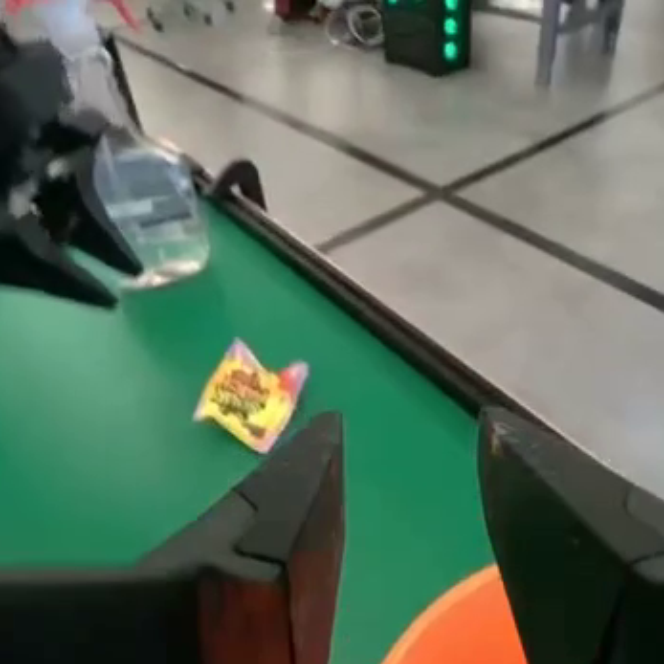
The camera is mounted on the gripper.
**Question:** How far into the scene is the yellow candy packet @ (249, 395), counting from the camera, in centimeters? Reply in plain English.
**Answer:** The yellow candy packet @ (249, 395) sits about 44.9 cm away.

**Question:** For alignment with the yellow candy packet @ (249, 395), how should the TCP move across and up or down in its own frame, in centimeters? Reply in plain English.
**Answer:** The sideways and vertical offset from the gripper's axis to the yellow candy packet @ (249, 395) is 8.3 cm to the left and 13.9 cm down.

